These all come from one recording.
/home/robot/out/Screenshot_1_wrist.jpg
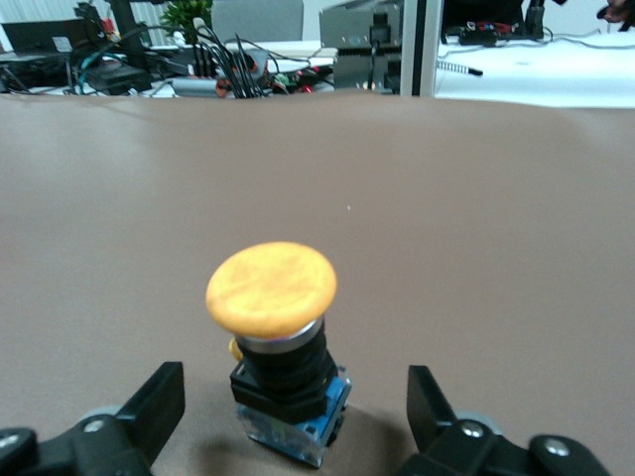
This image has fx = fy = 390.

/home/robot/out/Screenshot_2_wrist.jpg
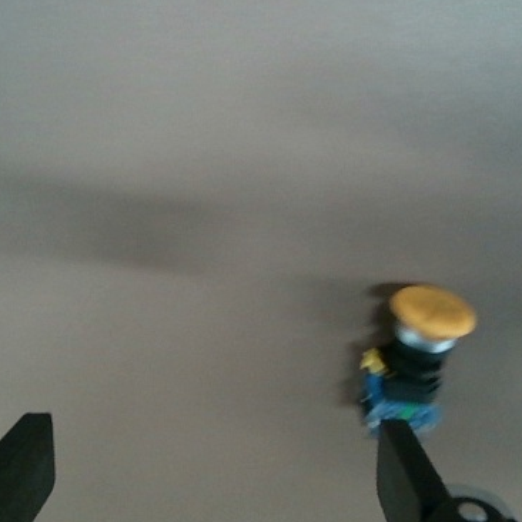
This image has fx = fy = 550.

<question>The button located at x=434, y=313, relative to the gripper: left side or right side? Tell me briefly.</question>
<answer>Right, that's it.</answer>
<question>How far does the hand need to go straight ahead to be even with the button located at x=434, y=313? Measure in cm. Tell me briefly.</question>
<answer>Something like 10.2 cm.</answer>
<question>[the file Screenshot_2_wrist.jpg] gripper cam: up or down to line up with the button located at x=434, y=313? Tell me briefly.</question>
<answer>Up, in its own frame.</answer>
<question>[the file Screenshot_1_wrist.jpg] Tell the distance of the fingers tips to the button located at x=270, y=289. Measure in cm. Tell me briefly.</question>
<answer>Close to 7.8 cm.</answer>
